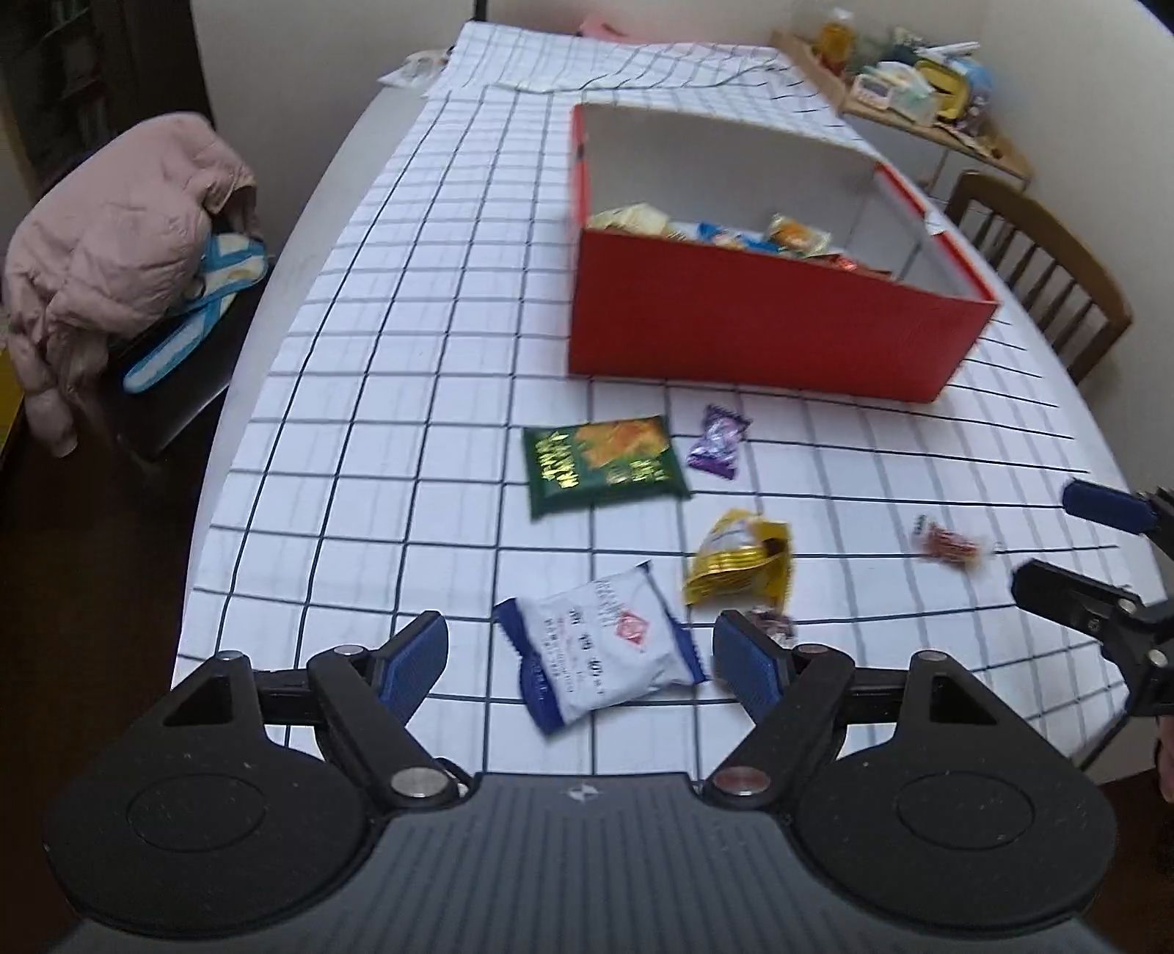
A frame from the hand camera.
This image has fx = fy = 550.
If the picture were flipped upside down, would the green packet seen at column 604, row 466 be above the white-and-blue packet seen at column 604, row 646?
=> no
Suppose a toy car drives from the small red sweet seen at column 946, row 545 straight to the photo's right side. Does it have to cross the middle of the photo?
=> no
Looking at a transparency of this image from the side where it reads correctly, is the small red sweet seen at column 946, row 545 to the left or right?
=> right
